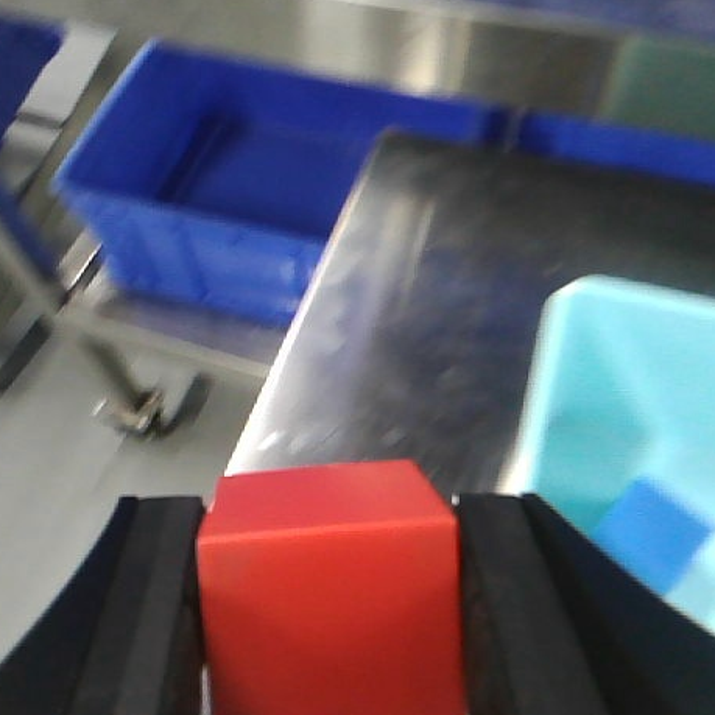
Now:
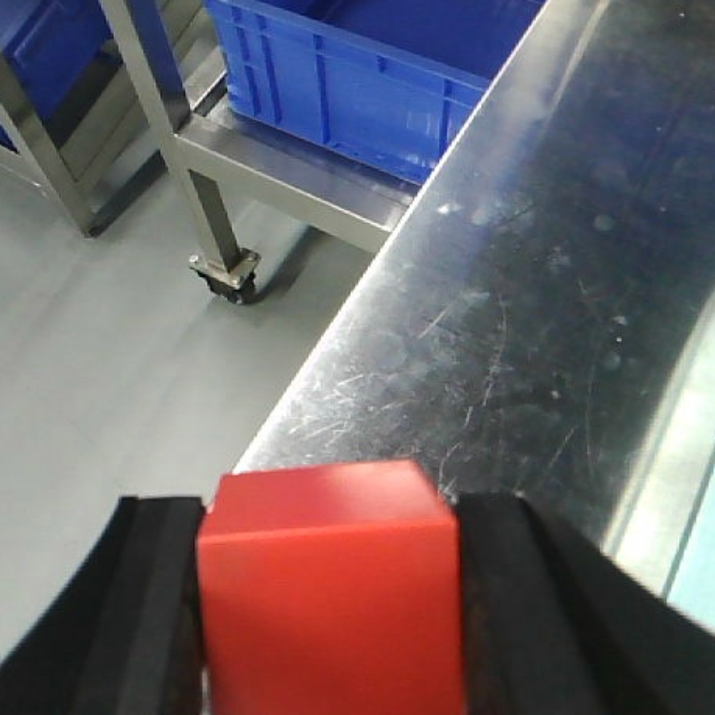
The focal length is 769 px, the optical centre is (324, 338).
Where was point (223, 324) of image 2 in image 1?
[139, 461]
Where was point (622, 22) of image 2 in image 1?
[398, 249]
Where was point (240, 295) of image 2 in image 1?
[150, 432]
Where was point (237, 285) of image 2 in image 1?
[145, 424]
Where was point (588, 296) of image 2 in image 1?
hidden
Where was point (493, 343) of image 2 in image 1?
hidden
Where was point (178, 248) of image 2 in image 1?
[81, 398]
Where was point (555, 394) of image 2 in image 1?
hidden
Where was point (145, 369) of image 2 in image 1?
[67, 523]
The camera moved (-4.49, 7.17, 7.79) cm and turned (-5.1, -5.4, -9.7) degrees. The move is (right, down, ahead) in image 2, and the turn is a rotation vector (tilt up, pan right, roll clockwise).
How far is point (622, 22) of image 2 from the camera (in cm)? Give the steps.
In image 1: (398, 249)
Lens distortion: small
Corrected for the turn = (398, 249) rotated by (5.1, 5.4, 9.7) degrees = (494, 198)
Parallax in y = 198 - 22 = 176 px
Pixels from centre = 198 - 338 = -140 px
Depth = (focal length × move down - pixels from centre × move ahead) / parallax = (769 × 7.17 - (-140) × 7.79) / 176 = (5513.73 - (-1090.6)) / 176 = 6604.33 / 176 = 37.5 cm
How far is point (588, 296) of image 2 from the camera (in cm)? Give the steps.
In image 1: hidden, so can't triangulate
Depth by eye ≈ 30.0 cm
